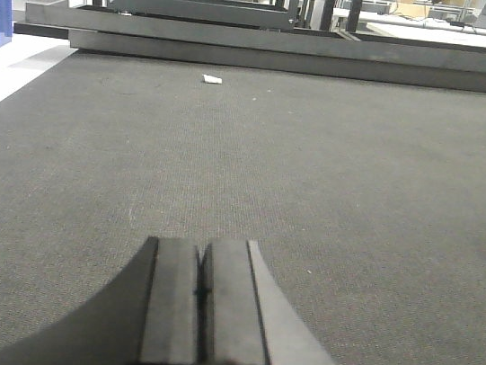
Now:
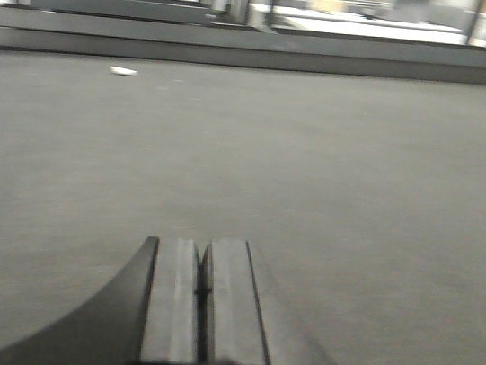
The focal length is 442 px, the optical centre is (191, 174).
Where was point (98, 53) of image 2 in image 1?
[183, 59]
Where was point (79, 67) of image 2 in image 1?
[166, 74]
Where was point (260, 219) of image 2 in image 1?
[400, 268]
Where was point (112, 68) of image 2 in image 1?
[201, 76]
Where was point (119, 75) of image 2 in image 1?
[209, 84]
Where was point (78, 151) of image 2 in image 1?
[179, 169]
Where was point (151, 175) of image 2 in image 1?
[261, 202]
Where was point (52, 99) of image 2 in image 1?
[144, 108]
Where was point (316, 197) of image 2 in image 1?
[458, 241]
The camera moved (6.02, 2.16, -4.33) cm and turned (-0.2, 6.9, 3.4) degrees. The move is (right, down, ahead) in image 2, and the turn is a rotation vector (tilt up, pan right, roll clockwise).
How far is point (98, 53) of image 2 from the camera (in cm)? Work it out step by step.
Same point in image 1: (183, 59)
Lens distortion: small
Without the rotation = (183, 59) rotated by (0.2, -6.9, -3.4) degrees = (122, 58)
Shift in x = 122 - 98 = 24 px
Pixels from centre = 122 - 191 = -69 px
Depth = (focal length * move right - pixels from centre * move ahead) / shift = (442 * 6.02 - (-69) * (-4.33)) / 24 = (2660.84 - 298.77) / 24 = 2362.07 / 24 = 98.4 cm
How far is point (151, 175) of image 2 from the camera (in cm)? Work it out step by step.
Same point in image 1: (261, 202)
Lens distortion: small
Without the rotation = (261, 202) rotated by (0.2, -6.9, -3.4) degrees = (209, 198)
Shift in x = 209 - 151 = 58 px
Pixels from centre = 209 - 191 = 18 px
Depth = (focal length * move right - pixels from centre * move ahead) / shift = (442 * 6.02 - 18 * (-4.33)) / 58 = (2660.84 - (-77.94)) / 58 = 2738.78 / 58 = 47.2 cm
